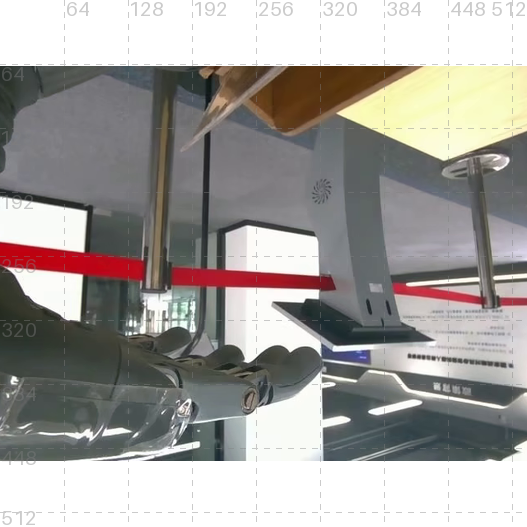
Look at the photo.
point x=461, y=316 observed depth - 6.50 m
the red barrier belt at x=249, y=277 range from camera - 1.02 m
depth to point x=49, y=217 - 2.65 m
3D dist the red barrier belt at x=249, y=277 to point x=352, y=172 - 0.52 m
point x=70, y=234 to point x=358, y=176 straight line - 2.43 m
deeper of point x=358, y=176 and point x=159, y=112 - Point x=358, y=176
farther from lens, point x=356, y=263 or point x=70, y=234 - Point x=70, y=234
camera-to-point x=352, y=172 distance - 1.21 m
